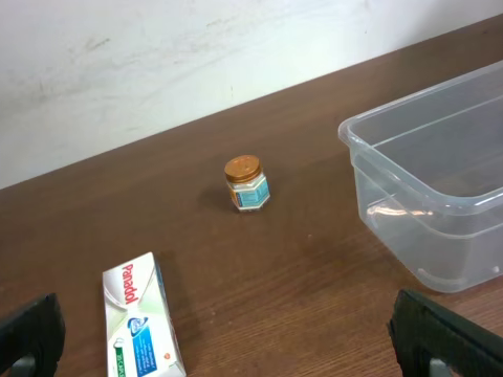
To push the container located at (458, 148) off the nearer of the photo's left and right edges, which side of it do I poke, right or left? left
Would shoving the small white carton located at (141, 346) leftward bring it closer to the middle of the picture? no
